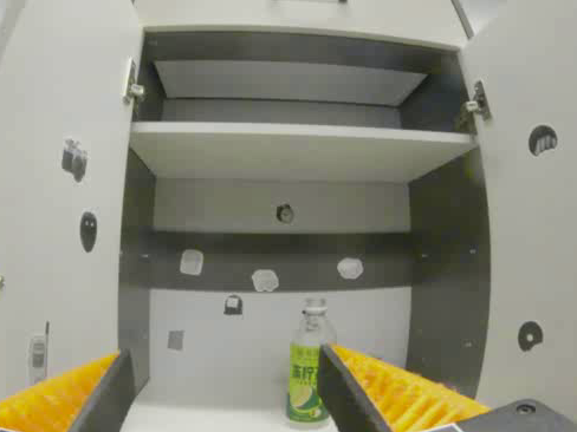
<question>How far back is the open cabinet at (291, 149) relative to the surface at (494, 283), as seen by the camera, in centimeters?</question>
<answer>Around 7.8 cm, I think.</answer>
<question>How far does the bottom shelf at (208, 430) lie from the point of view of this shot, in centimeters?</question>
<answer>The bottom shelf at (208, 430) sits about 42.4 cm away.</answer>
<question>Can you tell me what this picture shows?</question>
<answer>A gripper with orange, ridged fingers is reaching toward a bottle with a green and yellow label inside an open cabinet.</answer>
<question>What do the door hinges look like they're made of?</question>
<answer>Metal</answer>
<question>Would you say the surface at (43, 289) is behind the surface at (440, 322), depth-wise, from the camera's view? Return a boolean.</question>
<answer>False</answer>
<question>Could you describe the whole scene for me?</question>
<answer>An open cupboard with pale doors and dark side panels fills the view, and its upper shelf looks empty. Several small sticker-like pictures are scattered over the back wall and the doors. A clear-topped bottle with a green and yellow label stands at the bottom, with a gripper's orange fingers on either side in the foreground.</answer>
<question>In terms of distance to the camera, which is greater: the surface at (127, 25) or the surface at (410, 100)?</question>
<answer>That's the surface at (410, 100).</answer>
